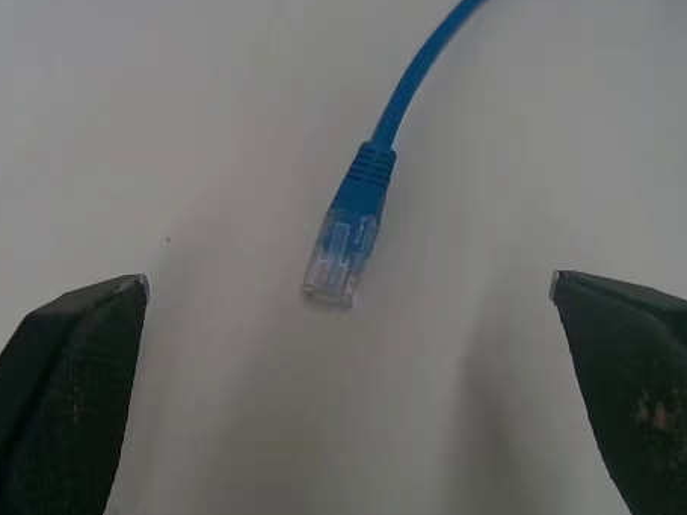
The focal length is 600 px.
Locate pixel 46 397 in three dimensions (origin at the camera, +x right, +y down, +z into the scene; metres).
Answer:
(-0.033, 0.015, 0.063)

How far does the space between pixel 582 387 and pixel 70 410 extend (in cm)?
7.4

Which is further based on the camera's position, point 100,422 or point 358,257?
point 358,257

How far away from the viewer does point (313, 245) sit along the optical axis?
0.131 metres

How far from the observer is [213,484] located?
4.09 inches

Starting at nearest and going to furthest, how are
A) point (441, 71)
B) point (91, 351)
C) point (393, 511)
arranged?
point (91, 351) < point (393, 511) < point (441, 71)

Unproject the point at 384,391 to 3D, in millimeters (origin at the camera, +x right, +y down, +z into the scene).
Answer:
(8, 26, 119)

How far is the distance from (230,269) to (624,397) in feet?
0.260

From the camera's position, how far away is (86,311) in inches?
2.96

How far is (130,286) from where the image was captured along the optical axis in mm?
92

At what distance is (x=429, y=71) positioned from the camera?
0.151m

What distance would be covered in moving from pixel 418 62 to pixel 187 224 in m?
0.072

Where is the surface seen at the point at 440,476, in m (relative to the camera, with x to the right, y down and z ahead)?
(0.018, 0.040, 0.112)

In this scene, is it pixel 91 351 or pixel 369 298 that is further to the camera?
pixel 369 298

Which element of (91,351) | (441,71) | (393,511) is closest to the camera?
(91,351)

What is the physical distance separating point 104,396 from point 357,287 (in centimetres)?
6.1

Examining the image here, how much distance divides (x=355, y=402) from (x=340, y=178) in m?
0.051

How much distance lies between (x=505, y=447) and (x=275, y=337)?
49mm

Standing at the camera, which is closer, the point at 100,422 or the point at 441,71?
the point at 100,422

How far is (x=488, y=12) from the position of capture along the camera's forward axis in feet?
0.539

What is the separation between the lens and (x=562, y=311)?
3.99 inches

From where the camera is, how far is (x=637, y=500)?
79mm

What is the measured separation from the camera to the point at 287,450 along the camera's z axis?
0.111m
